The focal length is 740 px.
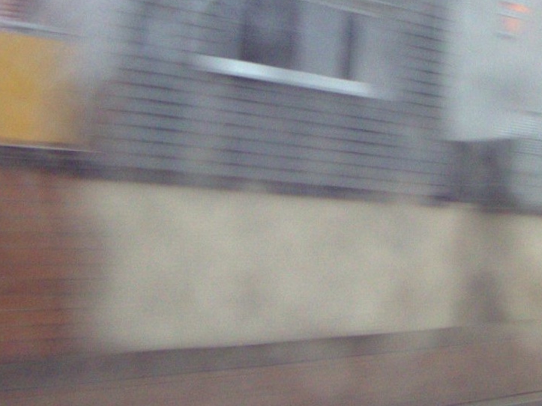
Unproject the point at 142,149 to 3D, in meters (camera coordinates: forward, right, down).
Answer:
(6.77, -1.16, -0.47)

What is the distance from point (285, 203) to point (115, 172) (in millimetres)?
1732

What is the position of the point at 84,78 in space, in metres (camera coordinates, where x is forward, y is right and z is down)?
(8.04, -2.00, -1.29)

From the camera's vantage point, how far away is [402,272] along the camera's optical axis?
26.2 feet

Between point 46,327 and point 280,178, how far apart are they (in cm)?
256

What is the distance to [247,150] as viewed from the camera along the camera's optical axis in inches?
283

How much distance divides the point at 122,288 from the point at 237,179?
1.47 m

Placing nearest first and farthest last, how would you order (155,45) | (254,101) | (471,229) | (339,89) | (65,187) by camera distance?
(65,187)
(155,45)
(254,101)
(339,89)
(471,229)

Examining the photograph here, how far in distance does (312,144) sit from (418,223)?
1554 mm

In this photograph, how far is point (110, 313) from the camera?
654 centimetres

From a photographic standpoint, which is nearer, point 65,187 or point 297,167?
point 65,187

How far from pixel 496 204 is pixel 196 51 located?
4.52m

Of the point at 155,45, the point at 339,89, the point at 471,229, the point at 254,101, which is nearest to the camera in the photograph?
the point at 155,45

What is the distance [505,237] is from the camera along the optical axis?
9127 millimetres

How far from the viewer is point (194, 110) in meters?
6.95

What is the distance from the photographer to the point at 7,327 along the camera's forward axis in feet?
20.0

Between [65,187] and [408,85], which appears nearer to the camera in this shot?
[65,187]

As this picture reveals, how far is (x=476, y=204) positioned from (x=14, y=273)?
6.02m

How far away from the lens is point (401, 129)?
26.4 ft

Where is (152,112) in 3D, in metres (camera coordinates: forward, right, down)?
(6.79, -1.07, -0.79)

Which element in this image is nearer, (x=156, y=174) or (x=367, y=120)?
(x=156, y=174)

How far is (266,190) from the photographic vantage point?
7233 mm

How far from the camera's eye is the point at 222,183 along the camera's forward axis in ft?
23.0
